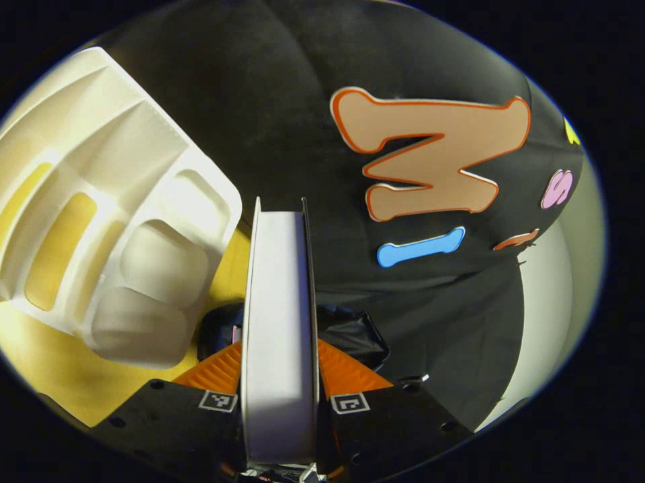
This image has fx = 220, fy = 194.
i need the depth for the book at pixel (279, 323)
10.3 centimeters
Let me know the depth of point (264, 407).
7.1 centimeters
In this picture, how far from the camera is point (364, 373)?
8.7 centimeters
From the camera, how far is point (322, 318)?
42.2 centimeters
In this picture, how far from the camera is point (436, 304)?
85.7 centimeters
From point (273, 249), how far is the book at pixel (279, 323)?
5.1 centimeters
